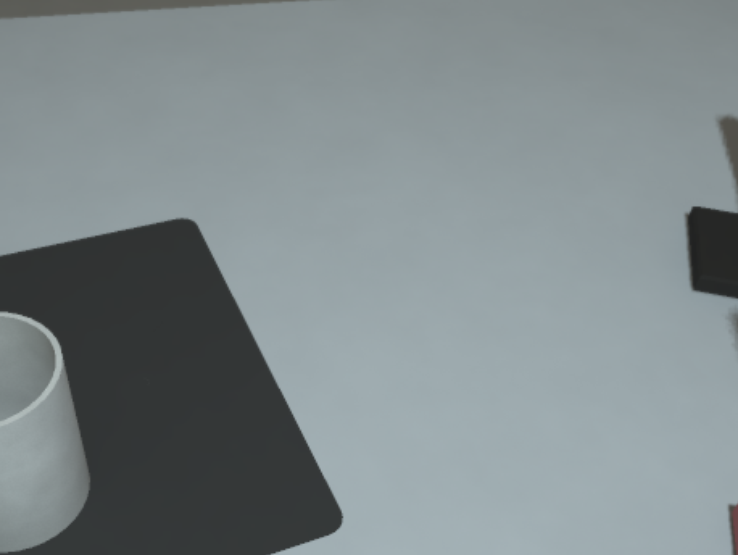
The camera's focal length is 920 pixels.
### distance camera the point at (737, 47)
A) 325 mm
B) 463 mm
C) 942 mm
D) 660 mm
C

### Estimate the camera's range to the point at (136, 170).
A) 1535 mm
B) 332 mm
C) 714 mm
C

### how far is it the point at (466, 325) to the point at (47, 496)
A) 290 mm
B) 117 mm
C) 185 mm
A

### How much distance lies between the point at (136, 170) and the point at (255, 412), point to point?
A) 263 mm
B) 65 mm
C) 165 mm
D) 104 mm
A

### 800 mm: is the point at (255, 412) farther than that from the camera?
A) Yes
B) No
B

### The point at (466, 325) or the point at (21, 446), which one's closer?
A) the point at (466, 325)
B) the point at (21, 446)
B

